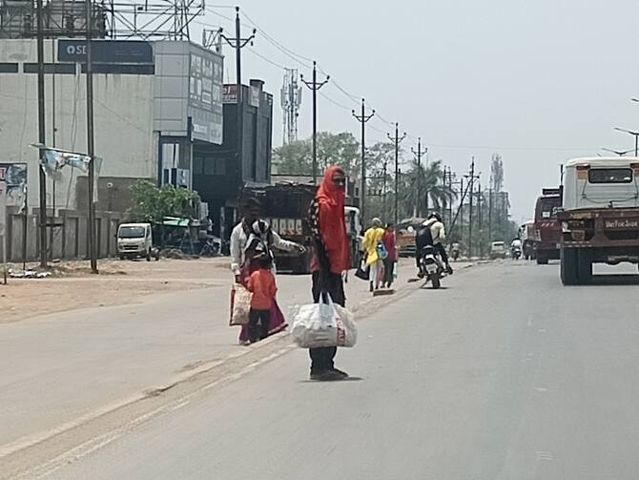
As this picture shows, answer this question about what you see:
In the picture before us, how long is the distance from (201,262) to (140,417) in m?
51.7

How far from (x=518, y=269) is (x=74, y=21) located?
40.2 metres

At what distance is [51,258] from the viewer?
55.2 meters

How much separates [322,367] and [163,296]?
60.2 feet

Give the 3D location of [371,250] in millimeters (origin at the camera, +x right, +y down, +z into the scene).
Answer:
(1233, 249, 29391)

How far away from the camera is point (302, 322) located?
12.4 meters

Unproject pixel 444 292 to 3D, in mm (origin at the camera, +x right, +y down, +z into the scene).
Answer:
(2962, 1239, 29266)

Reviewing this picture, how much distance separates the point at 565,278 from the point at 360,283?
26.3 feet

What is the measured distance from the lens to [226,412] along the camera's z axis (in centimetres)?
1075

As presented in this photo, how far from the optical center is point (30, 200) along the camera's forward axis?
79.2 meters

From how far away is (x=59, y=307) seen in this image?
26609 millimetres

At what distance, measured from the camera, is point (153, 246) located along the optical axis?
6869 centimetres

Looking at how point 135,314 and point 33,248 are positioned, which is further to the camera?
point 33,248

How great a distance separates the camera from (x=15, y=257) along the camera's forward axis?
51625 millimetres

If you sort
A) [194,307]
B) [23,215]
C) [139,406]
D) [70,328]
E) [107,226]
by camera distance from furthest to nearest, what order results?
[107,226] → [23,215] → [194,307] → [70,328] → [139,406]

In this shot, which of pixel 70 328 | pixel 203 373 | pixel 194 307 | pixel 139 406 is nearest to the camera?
pixel 139 406

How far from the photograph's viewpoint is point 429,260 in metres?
31.0

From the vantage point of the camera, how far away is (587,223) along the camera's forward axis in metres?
29.4

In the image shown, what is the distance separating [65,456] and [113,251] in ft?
188

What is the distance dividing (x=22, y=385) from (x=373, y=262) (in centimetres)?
1633

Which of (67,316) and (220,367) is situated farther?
(67,316)

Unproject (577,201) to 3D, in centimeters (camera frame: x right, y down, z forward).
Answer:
(634, -94, 3045)

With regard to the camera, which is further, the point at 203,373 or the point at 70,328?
the point at 70,328
